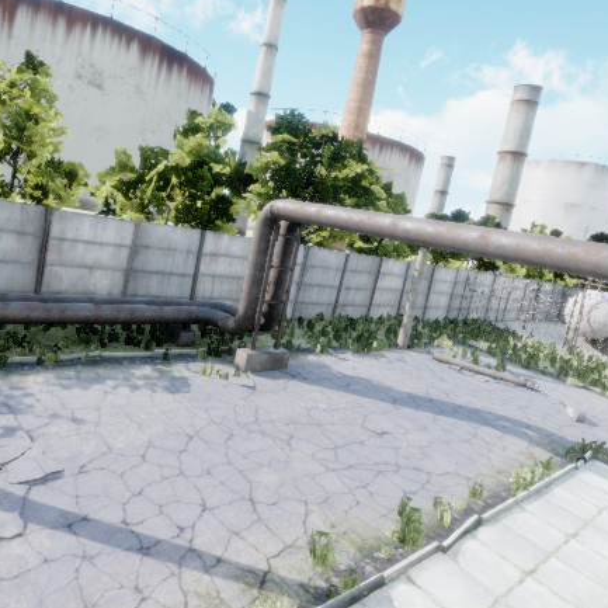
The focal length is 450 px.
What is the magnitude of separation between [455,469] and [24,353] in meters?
10.9

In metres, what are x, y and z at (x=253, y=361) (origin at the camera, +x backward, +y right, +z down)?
(-13.98, -1.61, 1.70)

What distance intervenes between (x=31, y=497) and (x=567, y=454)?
41.6ft

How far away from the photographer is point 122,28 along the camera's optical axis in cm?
6606

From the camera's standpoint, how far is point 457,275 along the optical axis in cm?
3192

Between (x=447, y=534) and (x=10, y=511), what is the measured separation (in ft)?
23.0

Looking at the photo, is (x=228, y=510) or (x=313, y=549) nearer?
(x=313, y=549)

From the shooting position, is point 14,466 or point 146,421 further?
point 146,421

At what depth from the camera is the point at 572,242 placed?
7.75 meters

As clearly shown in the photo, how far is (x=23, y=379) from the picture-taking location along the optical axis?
10175 millimetres

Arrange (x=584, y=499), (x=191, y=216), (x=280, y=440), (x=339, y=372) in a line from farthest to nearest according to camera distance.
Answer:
(x=191, y=216), (x=339, y=372), (x=584, y=499), (x=280, y=440)

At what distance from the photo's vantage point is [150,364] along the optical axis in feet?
42.1

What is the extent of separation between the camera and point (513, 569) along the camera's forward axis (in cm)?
803

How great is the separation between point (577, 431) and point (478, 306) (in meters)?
17.9

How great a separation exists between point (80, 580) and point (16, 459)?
9.23ft

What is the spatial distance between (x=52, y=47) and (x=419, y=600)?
80772 mm

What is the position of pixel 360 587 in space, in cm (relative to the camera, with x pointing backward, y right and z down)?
(-656, 71, 377)

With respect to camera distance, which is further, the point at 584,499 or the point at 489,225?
the point at 489,225

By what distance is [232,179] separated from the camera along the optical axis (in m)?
23.1

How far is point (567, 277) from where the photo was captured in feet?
154

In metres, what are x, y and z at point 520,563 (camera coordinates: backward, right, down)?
(-8.21, 3.50, 4.20)

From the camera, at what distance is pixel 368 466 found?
10118mm

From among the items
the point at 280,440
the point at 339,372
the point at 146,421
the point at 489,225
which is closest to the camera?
the point at 146,421
